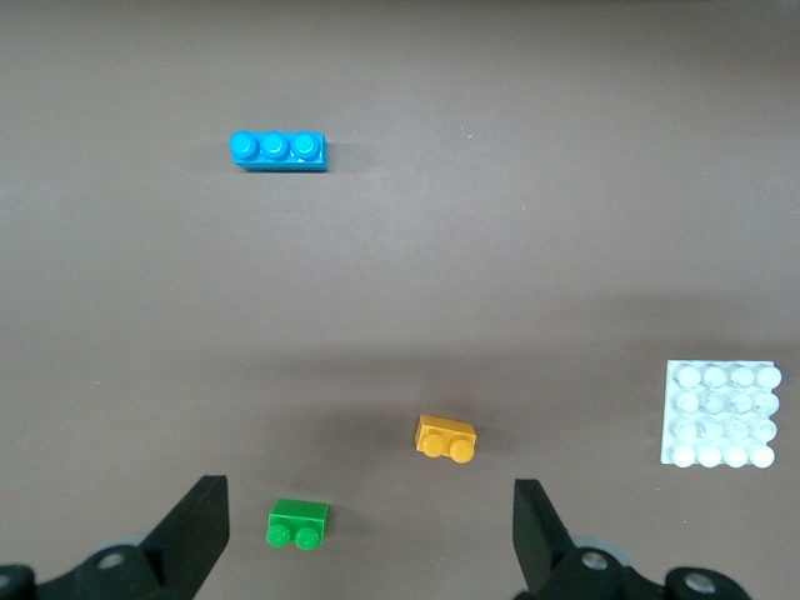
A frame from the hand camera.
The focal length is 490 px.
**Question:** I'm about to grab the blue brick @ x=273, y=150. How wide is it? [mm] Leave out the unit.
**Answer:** 42

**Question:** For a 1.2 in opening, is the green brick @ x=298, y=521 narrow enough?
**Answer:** no

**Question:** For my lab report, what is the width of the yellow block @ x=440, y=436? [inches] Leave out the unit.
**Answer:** 1.6

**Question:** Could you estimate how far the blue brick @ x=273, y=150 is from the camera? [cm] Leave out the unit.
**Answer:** 48.9

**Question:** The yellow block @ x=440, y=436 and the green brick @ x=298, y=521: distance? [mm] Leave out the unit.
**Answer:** 186

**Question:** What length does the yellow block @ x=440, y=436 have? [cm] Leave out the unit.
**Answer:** 6.4

